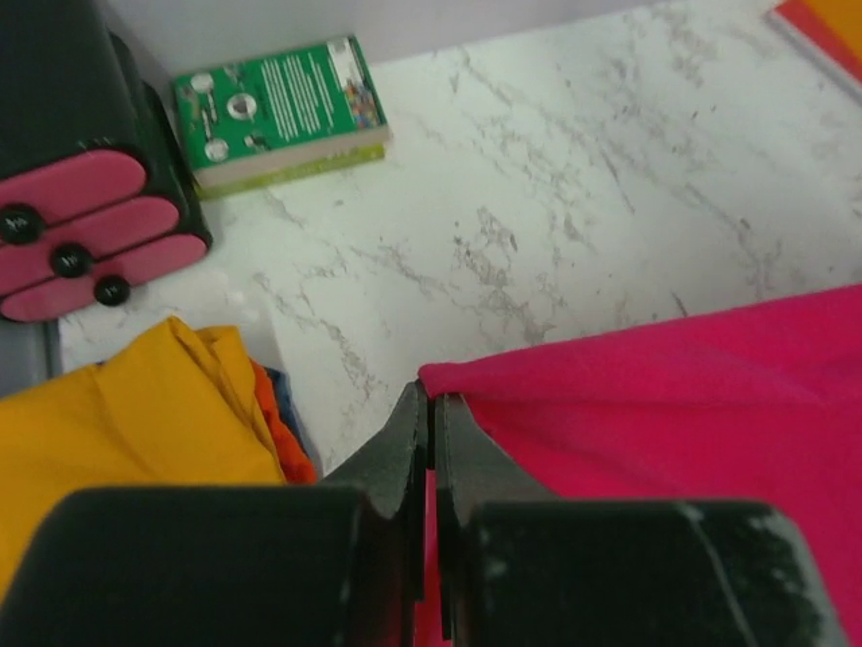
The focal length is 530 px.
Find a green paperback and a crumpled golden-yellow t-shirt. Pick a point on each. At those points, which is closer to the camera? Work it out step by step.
Green paperback: pixel (276, 108), depth ≈ 53.1 cm
Crumpled golden-yellow t-shirt: pixel (135, 418), depth ≈ 39.5 cm
Comparison: 39.5 < 53.1
Answer: crumpled golden-yellow t-shirt
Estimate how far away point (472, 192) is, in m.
0.56
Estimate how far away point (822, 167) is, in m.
0.58
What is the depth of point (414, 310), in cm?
51.6
